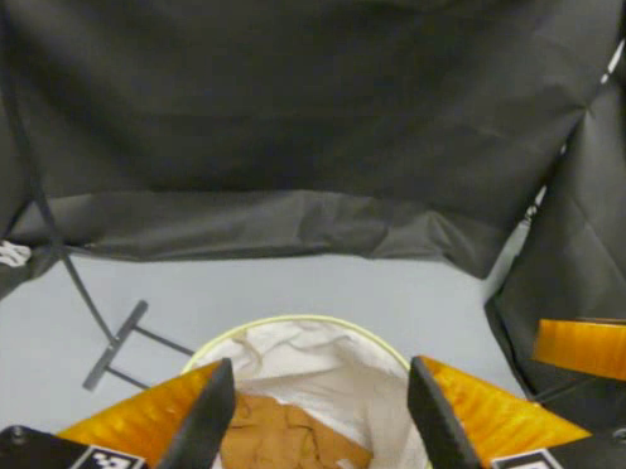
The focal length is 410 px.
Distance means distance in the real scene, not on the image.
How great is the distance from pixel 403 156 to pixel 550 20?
0.544 meters

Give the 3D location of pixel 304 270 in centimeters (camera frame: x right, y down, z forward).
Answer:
(-2.7, 13.4, 130.6)

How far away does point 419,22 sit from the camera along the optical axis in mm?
676

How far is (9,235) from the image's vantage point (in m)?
0.924

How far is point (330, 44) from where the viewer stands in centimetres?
70.4

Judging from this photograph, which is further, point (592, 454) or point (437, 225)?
point (437, 225)

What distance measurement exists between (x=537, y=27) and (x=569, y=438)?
94.8 cm

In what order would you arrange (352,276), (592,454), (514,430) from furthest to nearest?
(352,276), (514,430), (592,454)

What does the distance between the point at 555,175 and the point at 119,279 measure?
1358mm

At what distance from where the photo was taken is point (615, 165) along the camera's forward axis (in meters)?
0.857

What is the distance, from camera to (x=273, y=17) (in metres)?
0.638

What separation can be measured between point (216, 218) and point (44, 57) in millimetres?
666

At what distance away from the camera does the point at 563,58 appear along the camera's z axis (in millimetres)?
761

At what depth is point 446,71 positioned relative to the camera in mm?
784

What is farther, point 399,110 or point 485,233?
point 485,233

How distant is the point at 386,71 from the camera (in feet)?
2.537

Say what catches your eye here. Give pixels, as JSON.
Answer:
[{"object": "hamper", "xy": [333, 363]}]

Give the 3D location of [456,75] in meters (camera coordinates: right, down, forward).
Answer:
(0.319, -0.399, 0.792)
